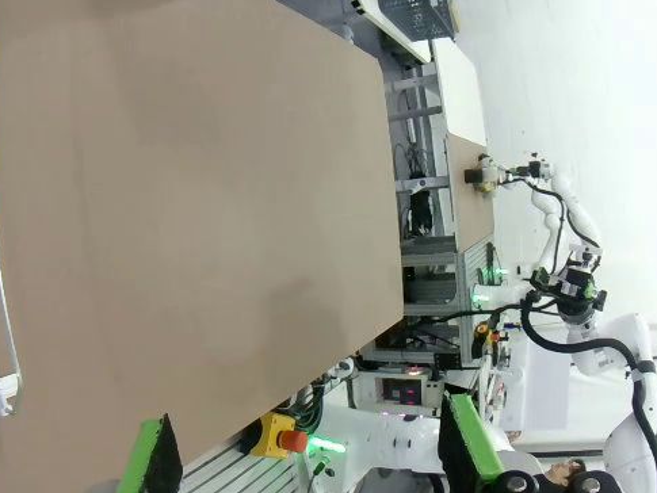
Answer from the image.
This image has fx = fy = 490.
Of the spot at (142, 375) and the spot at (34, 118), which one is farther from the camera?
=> the spot at (142, 375)
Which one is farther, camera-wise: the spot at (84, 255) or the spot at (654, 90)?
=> the spot at (654, 90)
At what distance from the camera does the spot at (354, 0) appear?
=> 1.211 m
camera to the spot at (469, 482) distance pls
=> 0.112 m
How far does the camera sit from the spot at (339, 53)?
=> 0.894 m
